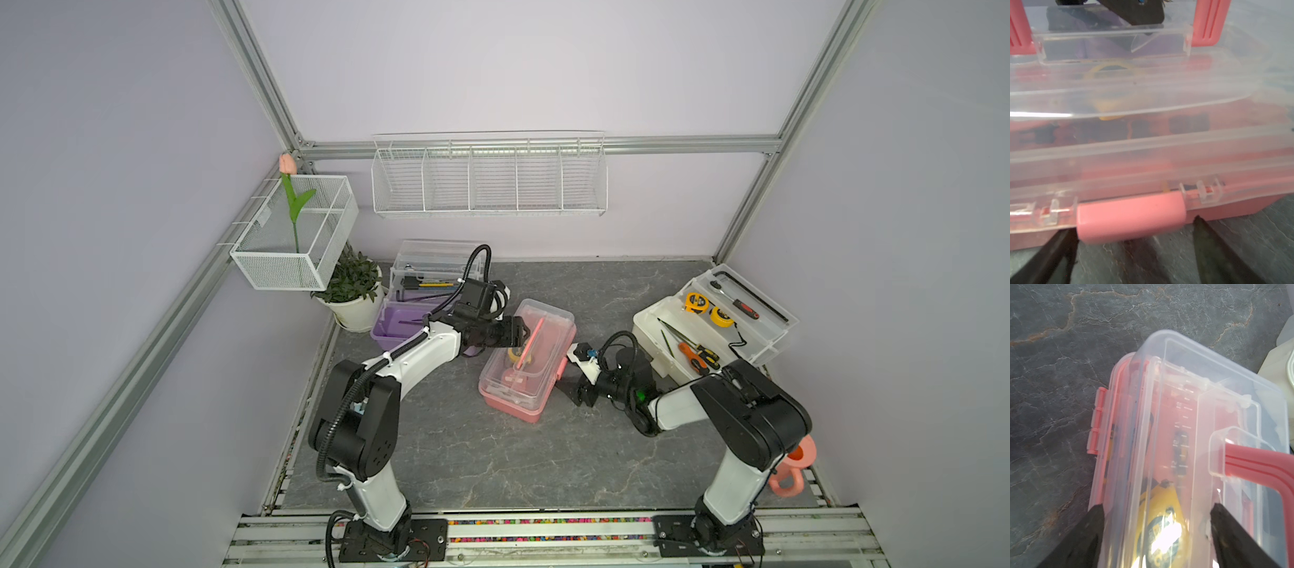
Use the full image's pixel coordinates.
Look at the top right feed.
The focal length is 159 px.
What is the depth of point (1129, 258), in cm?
12.7
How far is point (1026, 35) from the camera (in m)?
0.075
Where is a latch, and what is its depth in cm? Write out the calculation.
Pixel: (1127, 212)
Endpoints: (1076, 225), (1186, 210)
Apparent size = √((1186 − 1076)² + (225 − 210)²) = 111 px
Actual size ≈ 4.9 cm
Distance from the camera = focal length × actual size / apparent size = 159 × 4.9 / 111 = 7.0 cm
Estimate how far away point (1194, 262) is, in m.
0.124
